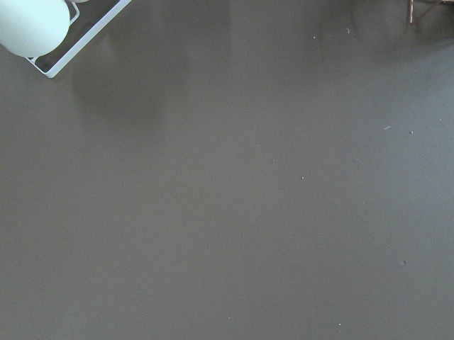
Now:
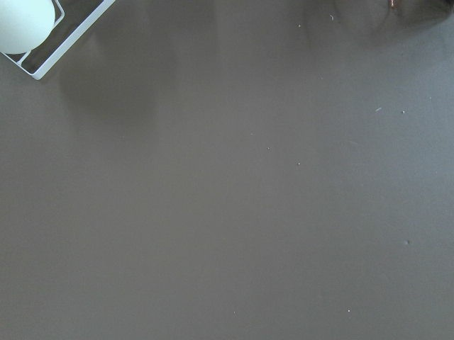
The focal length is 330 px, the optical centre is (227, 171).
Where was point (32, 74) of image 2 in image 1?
[46, 73]
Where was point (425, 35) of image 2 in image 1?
[442, 54]
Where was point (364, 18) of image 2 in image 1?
[381, 33]
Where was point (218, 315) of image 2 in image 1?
[213, 320]
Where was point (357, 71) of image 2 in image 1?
[369, 87]
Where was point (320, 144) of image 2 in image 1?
[326, 160]
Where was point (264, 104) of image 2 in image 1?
[272, 116]
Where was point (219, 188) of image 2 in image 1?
[222, 197]
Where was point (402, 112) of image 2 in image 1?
[411, 132]
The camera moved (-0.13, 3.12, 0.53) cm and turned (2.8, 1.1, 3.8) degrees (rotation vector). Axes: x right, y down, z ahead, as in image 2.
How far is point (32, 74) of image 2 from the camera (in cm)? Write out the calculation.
Match in image 1: (46, 73)
Lens distortion: small
With the camera's turn undone = (46, 73) rotated by (-2.8, -1.1, -3.8) degrees = (34, 102)
Parallax in y = 102 - 74 = 28 px
Pixels from centre = 102 - 171 = -69 px
Depth = (focal length * move down - pixels from centre * move ahead) / parallax = (330 * 3.12 - (-69) * 0.53) / 28 = (1029.6 - (-36.57)) / 28 = 1066.17 / 28 = 38.1 cm
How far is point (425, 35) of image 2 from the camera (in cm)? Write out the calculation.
Match in image 1: (442, 54)
Lens distortion: small
With the camera's turn undone = (442, 54) rotated by (-2.8, -1.1, -3.8) degrees = (422, 60)
Parallax in y = 60 - 35 = 25 px
Pixels from centre = 60 - 171 = -111 px
Depth = (focal length * move down - pixels from centre * move ahead) / parallax = (330 * 3.12 - (-111) * 0.53) / 25 = (1029.6 - (-58.83)) / 25 = 1088.43 / 25 = 43.5 cm
